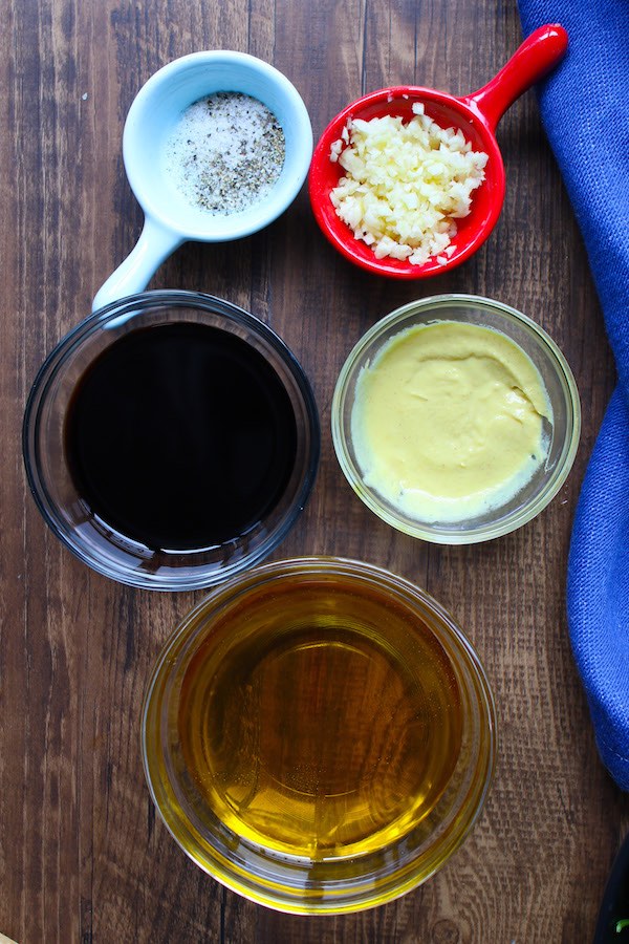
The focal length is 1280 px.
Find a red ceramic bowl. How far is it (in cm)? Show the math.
Position in the image: (446, 115)
Opposite edges: (334, 245), (565, 31)
Span in pixels = √((565 - 334)² + (245 - 31)²) = 315 px
True span ≈ 9.4 cm
Depth = focal length × true span / span in pixels = 1280 × 9.4 / 315 = 38.2 cm
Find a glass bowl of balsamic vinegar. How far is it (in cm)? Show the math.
Position in the image: (170, 440)
Opposite edges: (145, 586), (197, 293)
Span in pixels = √((197 - 145)² + (586 - 293)²) = 298 px
True span ≈ 9.1 cm
Depth = focal length × true span / span in pixels = 1280 × 9.1 / 298 = 39.1 cm
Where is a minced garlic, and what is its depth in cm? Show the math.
Position in the image: (406, 185)
Opposite edges: (362, 120), (450, 254)
Span in pixels = √((450 - 362)² + (254 - 120)²) = 160 px
True span ≈ 4.8 cm
Depth = focal length × true span / span in pixels = 1280 × 4.8 / 160 = 38.4 cm
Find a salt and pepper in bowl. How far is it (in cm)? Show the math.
Position in the image: (225, 170)
Opposite edges: (98, 308), (269, 65)
Span in pixels = √((269 - 98)² + (308 - 65)²) = 297 px
True span ≈ 9.0 cm
Depth = focal length × true span / span in pixels = 1280 × 9.0 / 297 = 38.8 cm
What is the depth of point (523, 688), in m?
0.40
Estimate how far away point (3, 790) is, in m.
0.41
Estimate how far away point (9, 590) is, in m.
0.41
